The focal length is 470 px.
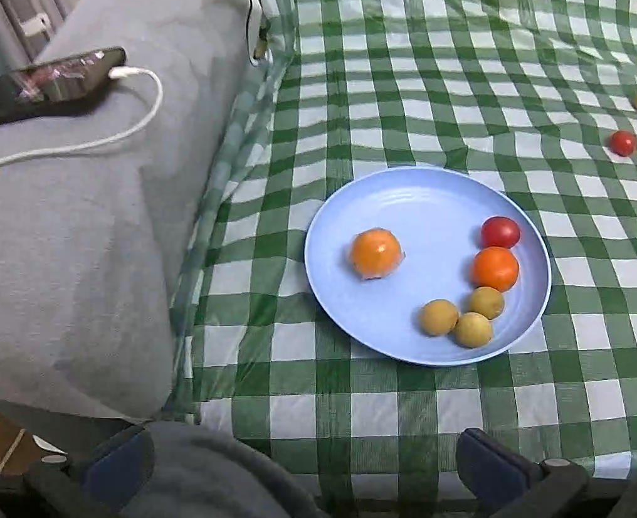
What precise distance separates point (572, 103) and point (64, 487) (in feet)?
2.067

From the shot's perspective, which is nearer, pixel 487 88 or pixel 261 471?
pixel 261 471

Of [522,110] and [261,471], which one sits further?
[522,110]

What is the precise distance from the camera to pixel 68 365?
0.222 m

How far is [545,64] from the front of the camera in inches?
22.30

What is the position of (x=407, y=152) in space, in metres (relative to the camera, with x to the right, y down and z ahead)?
(0.089, -0.108, 0.456)

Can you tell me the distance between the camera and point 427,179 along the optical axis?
41.5 cm

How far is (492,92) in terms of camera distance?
52.8 centimetres

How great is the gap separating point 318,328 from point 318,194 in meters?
0.126

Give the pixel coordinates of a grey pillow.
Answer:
[57,214]

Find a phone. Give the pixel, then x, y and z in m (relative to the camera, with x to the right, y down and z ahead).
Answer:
(39, 86), at (-0.217, -0.144, 0.302)

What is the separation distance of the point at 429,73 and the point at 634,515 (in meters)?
0.582

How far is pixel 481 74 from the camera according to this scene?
1.818 feet

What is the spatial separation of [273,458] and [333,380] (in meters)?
0.069

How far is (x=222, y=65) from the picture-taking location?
454 mm

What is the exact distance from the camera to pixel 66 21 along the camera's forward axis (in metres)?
0.395

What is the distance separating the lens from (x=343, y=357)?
1.090ft

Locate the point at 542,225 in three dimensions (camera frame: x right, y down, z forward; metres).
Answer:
(0.207, -0.036, 0.398)

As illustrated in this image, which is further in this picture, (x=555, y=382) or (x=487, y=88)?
(x=487, y=88)

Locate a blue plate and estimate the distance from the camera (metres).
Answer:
[421, 202], 0.410 metres
